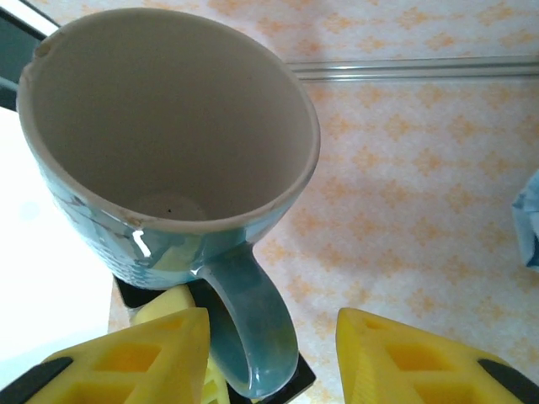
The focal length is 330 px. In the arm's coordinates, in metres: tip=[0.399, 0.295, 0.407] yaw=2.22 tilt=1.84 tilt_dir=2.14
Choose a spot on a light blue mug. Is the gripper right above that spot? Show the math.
Light blue mug: pixel (173, 135)
Spot straight below the gripper: (278, 323)
Error right in the picture ≈ 0.057 m (measured in the arm's xy plane; from this camera angle, the point appears left of the landing spot)
Error up in the picture ≈ -0.041 m (measured in the arm's xy plane; from this camera angle, the point appears above the landing spot)
Picture right, in the arm's axes = (cos(yaw), sin(yaw)) = (cos(2.22), sin(2.22)) = (-0.605, 0.797)
Picture up, in the arm's axes = (-sin(yaw), cos(yaw)) = (-0.797, -0.605)
Move = error right × picture right + error up × picture up = 0.057 × (-0.605, 0.797) + (-0.041) × (-0.797, -0.605) = (-0.002, 0.070) m
New position = tip + move = (0.399, 0.295) + (-0.002, 0.070) = (0.397, 0.365) m
Distance to move = √((-0.002)² + 0.070²) = 0.070 m
Lined up (within 0.02 m)? 0.070 ≥ 0.02, so no
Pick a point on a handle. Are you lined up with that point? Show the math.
Handle: pixel (255, 353)
Spot straight below the gripper: (278, 323)
Error right in the picture ≈ -0.008 m
Error up in the picture ≈ 0.005 m (measured in the arm's xy plane; from this camera angle, the point appears below the landing spot)
Picture right, in the arm's axes = (cos(yaw), sin(yaw)) = (cos(2.22), sin(2.22)) = (-0.605, 0.797)
Picture up, in the arm's axes = (-sin(yaw), cos(yaw)) = (-0.797, -0.605)
Move = error right × picture right + error up × picture up = -0.008 × (-0.605, 0.797) + 0.005 × (-0.797, -0.605) = (0.001, -0.009) m
New position = tip + move = (0.399, 0.295) + (0.001, -0.009) = (0.400, 0.286) m
Distance to move = √(0.001² + (-0.009)²) = 0.009 m
Lined up (within 0.02 m)? 0.009 < 0.02, so yes
